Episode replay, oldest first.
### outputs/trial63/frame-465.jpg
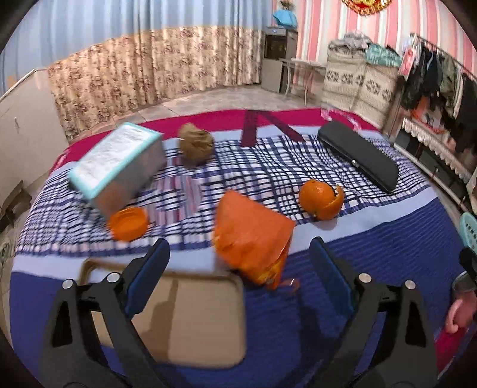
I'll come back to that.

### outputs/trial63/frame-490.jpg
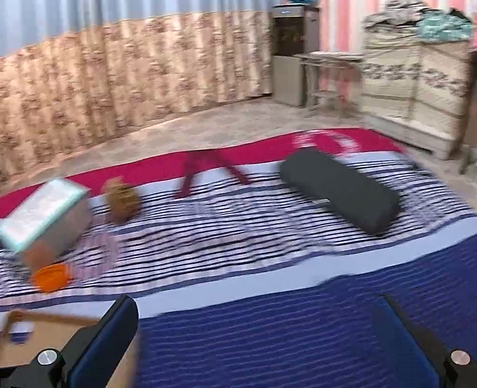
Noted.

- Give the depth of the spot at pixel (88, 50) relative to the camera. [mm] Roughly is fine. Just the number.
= 1744
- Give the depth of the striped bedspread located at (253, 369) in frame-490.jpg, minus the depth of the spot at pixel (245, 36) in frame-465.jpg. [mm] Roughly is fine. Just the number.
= -1729
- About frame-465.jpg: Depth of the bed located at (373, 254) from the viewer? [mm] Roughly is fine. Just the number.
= 143
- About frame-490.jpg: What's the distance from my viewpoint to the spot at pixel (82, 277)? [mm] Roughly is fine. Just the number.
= 245
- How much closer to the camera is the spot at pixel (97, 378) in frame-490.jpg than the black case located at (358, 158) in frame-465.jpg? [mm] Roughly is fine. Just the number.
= 162
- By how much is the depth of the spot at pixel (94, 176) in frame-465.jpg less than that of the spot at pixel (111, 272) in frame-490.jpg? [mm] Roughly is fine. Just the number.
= 112
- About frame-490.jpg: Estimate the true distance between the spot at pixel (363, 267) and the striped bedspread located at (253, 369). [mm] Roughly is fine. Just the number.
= 136
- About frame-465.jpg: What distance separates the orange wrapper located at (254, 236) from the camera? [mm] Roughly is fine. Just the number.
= 136
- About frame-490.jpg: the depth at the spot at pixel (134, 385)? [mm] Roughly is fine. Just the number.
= 159
